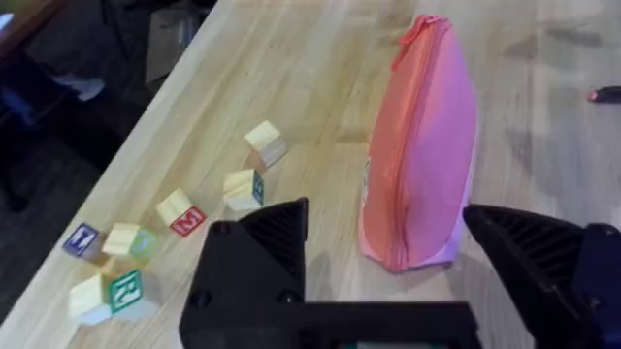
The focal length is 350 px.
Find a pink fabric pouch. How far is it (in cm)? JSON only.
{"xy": [421, 149], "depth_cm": 24.1}
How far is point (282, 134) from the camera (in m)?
0.397
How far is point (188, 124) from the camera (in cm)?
44.1
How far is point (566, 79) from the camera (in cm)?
35.0
